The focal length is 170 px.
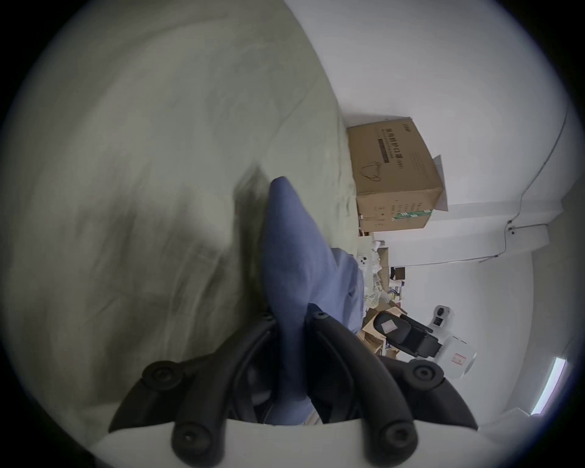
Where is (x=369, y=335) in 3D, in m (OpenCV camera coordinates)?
(0.668, 0.884, 1.256)

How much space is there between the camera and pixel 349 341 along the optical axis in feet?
0.205

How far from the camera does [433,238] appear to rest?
2.469 meters

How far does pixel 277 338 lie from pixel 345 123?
130.1cm

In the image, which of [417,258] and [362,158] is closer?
[362,158]

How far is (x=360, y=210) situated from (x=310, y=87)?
2.601 feet

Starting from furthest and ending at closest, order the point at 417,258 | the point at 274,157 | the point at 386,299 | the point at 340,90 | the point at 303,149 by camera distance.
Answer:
the point at 417,258
the point at 386,299
the point at 340,90
the point at 303,149
the point at 274,157

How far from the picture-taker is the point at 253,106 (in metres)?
0.116

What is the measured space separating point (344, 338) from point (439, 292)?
3472mm

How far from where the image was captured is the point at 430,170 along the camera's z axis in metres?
0.693

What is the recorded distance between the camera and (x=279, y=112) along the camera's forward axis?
0.506ft

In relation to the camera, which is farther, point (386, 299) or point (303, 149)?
point (386, 299)

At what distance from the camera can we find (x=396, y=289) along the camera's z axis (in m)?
2.281

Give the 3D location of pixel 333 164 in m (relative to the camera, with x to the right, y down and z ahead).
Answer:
(0.095, -0.164, 0.374)

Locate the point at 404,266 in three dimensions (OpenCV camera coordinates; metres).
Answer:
(1.928, 0.547, 2.572)

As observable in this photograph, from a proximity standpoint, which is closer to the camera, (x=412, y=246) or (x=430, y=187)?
(x=430, y=187)

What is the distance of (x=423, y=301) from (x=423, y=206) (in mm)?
2497

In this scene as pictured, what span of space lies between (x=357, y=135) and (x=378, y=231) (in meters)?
0.705

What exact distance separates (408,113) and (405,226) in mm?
805

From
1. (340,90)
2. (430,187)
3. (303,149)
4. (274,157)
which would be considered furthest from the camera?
(340,90)

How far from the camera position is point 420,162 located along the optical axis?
0.733 metres

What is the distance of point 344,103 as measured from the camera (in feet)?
2.811

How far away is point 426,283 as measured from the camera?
2.354 m
